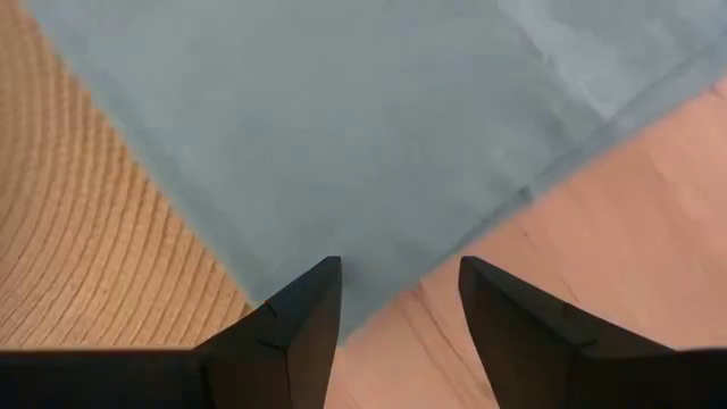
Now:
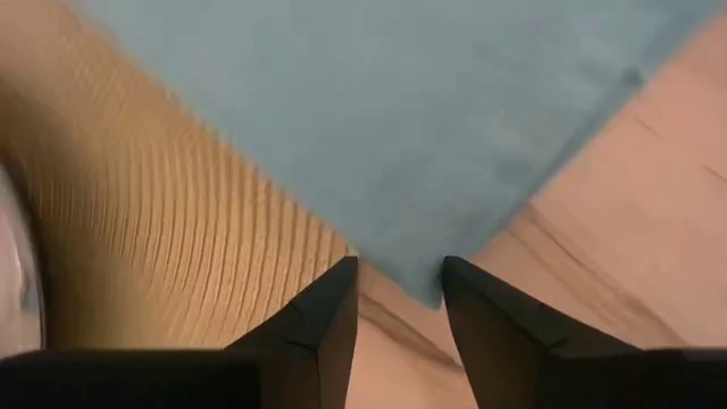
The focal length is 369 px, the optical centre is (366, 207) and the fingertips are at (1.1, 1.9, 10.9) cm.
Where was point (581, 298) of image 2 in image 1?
[450, 383]
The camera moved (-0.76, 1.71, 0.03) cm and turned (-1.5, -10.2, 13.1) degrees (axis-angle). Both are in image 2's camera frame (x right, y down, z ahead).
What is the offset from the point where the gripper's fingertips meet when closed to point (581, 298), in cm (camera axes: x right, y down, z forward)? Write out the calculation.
In image 1: (450, 383)
Lens distortion: small
Corrected for the turn = (450, 383) rotated by (1.5, 10.2, -13.1) degrees = (561, 350)
Parallax in y = 350 - 298 = 52 px
Pixels from centre = 350 - 207 = 143 px
Depth = (focal length * move down - pixels from centre * move ahead) / parallax = (369 * 1.71 - 143 * 0.03) / 52 = (630.99 - 4.29) / 52 = 626.7 / 52 = 12.1 cm
Right of the camera = (x - centre x) * depth / focal length = (581 - 366) * 12.1 / 369 = 7.1 cm
Down from the camera = (y - centre y) * depth / focal length = (298 - 207) * 12.1 / 369 = 3.0 cm
Offset = (right, down, depth) - fingertips = (7.1, 3.0, 12.1) - (1.1, 1.9, 10.9) = (6.0, 1.1, 1.2) cm
Between the fingers? no
